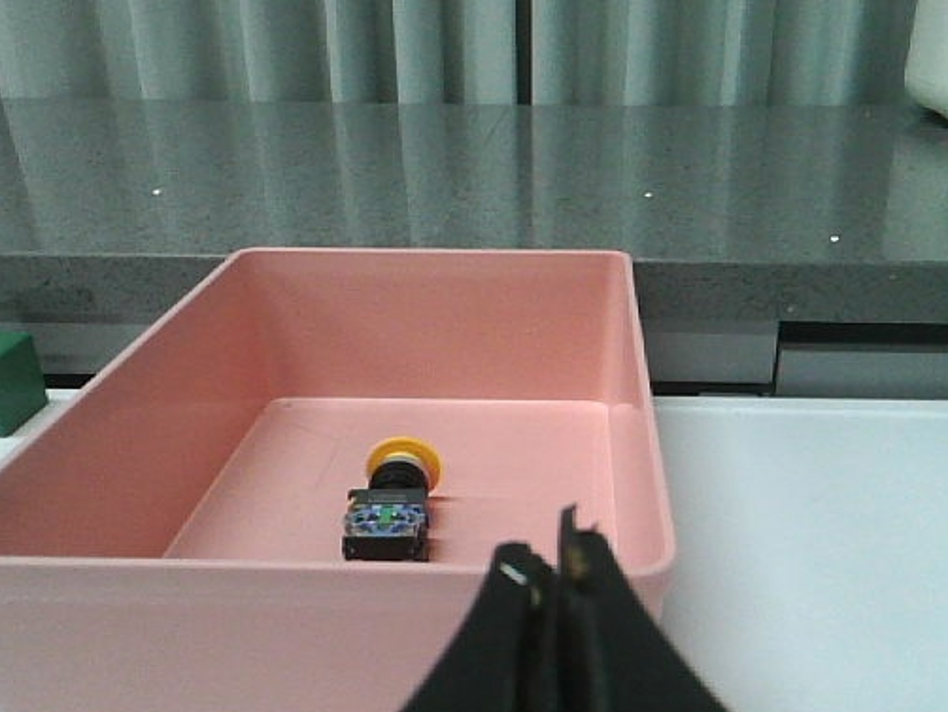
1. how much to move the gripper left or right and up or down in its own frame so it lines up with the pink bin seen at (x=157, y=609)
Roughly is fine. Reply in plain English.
Go 122mm to the left and 105mm down.
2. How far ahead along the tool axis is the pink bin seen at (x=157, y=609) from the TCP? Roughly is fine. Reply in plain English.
Estimated 147mm.
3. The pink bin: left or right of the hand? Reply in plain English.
Should be left.
